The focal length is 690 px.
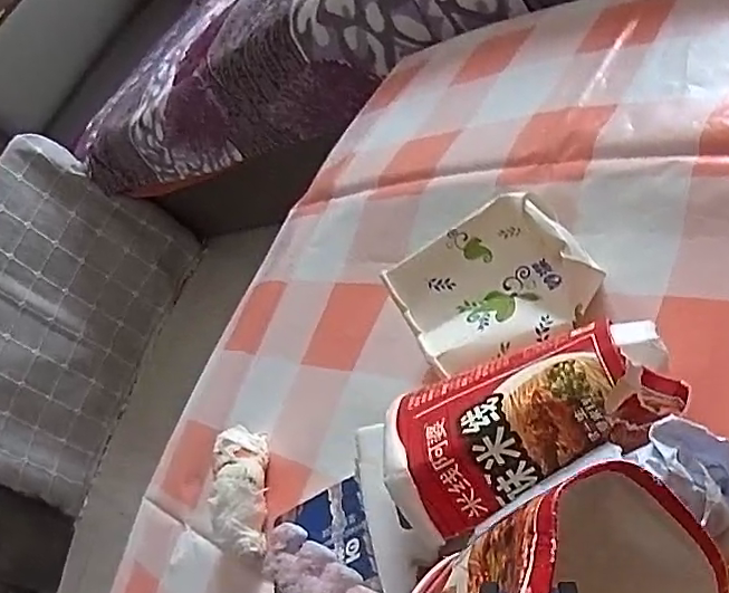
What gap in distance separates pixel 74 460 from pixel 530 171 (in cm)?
129.3

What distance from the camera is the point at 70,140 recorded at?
5.418 feet

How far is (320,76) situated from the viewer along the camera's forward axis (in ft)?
2.391

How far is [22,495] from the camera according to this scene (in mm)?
1294

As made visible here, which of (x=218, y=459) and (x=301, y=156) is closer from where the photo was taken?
(x=218, y=459)

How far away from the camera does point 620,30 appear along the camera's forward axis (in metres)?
0.377

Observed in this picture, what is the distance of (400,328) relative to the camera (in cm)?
36.6

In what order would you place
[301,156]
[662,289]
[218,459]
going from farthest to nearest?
1. [301,156]
2. [218,459]
3. [662,289]

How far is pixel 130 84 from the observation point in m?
1.448

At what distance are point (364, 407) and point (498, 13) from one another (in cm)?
35.5

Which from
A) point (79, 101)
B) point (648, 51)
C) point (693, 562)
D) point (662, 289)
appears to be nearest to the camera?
point (693, 562)

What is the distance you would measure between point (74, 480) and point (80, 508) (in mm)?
63

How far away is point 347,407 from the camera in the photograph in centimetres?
36.5

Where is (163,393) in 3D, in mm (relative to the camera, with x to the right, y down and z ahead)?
(-394, 171, 1292)

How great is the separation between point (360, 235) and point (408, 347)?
11.2 centimetres

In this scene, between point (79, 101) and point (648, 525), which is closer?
point (648, 525)

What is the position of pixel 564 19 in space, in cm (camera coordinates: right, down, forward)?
(12.4, -19.5, 43.4)

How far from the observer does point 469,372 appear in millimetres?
246

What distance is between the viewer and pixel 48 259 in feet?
4.353

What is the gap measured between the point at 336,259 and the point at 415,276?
0.145 metres

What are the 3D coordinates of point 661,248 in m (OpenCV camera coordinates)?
(0.121, -0.023, 0.266)

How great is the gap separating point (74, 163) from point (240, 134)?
60.4 cm
